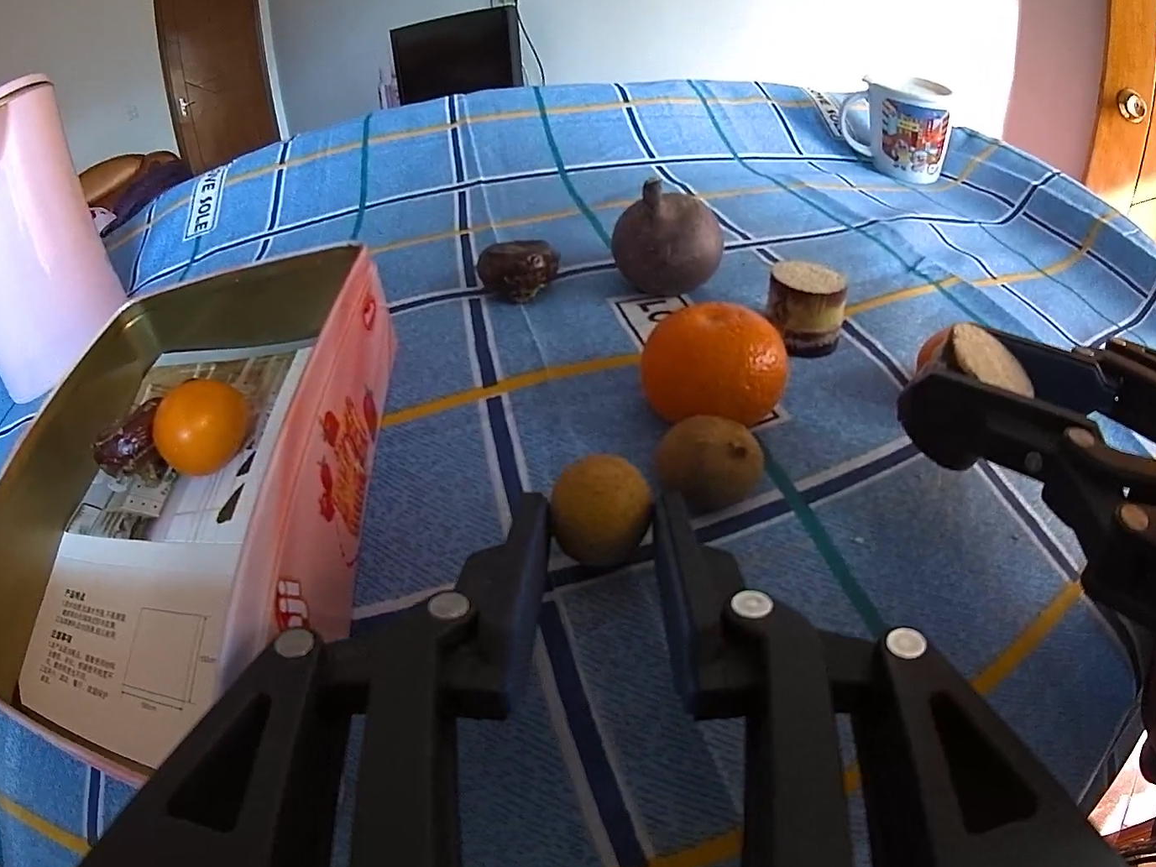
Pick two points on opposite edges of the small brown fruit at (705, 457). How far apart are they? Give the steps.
True size ≈ 2.8 cm
Opposite edges: (671, 429), (749, 494)
Size in pixels = sqrt((749 - 671)^2 + (494 - 429)^2) = 102 px
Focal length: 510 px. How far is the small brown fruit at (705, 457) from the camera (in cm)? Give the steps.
Depth = focal length * true size / size in pixels = 510 * 2.8 / 102 = 14.0 cm
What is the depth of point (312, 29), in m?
2.360
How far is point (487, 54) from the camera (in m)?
1.406
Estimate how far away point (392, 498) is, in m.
0.146
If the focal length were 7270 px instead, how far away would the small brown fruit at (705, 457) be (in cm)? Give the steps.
Depth = focal length * true size / size in pixels = 7270 * 2.8 / 102 = 199.6 cm
